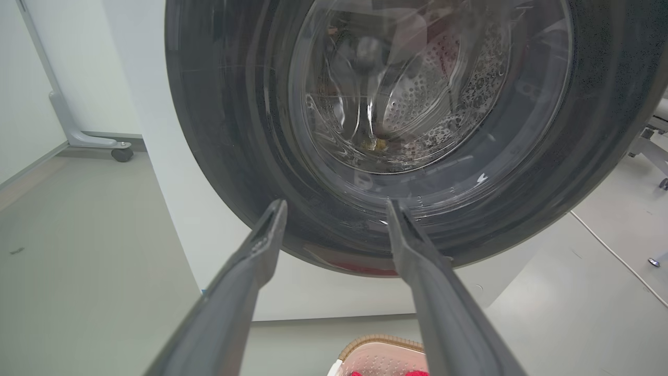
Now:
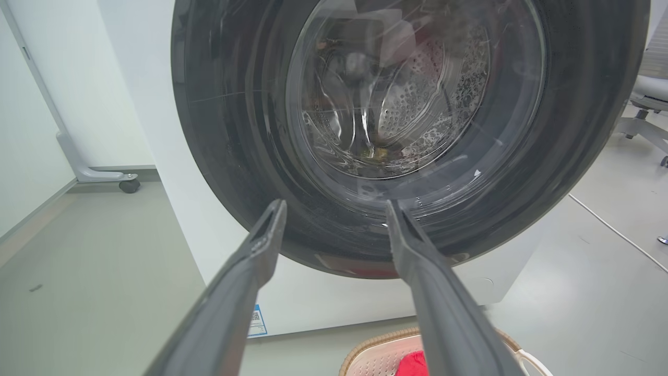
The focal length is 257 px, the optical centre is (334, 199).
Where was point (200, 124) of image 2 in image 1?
[193, 96]
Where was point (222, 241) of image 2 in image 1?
[210, 222]
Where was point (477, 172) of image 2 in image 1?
[483, 176]
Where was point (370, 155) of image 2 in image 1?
[372, 147]
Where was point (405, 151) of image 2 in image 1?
[408, 147]
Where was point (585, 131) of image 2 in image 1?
[600, 146]
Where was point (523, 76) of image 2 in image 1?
[544, 81]
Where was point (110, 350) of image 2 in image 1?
[88, 322]
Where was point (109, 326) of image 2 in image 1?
[89, 297]
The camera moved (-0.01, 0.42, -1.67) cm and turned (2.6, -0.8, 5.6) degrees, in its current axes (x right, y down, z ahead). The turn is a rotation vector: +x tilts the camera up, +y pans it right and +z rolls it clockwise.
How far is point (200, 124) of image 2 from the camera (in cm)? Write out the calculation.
In image 1: (193, 96)
Lens distortion: small
Corrected for the turn = (193, 96) rotated by (-2.6, 0.8, -5.6) degrees = (191, 124)
Parallax in x = 191 - 200 = -9 px, too small to triangulate
Depth: about 25.1 cm
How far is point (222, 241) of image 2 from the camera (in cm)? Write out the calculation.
In image 1: (210, 222)
Lens distortion: small
Corrected for the turn = (210, 222) rotated by (-2.6, 0.8, -5.6) degrees = (217, 245)
Parallax in x = 217 - 222 = -5 px, too small to triangulate
Depth: about 37.9 cm
